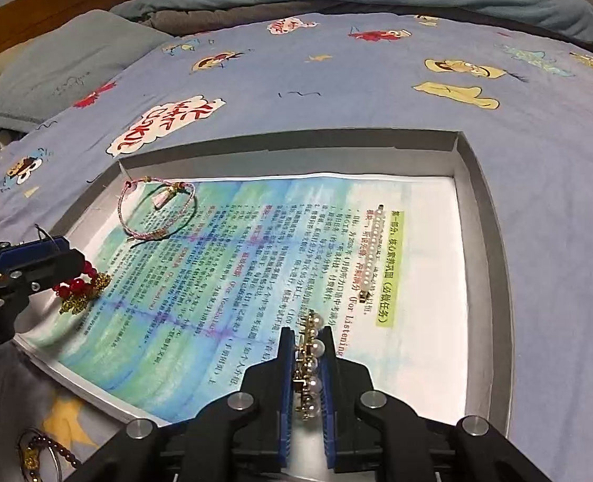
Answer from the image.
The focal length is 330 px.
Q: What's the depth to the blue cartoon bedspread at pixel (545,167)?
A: 7.8 inches
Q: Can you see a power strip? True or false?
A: false
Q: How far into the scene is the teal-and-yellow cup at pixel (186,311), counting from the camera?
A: teal-and-yellow cup not found
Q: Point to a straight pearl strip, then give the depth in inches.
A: (373,252), 6.6 inches
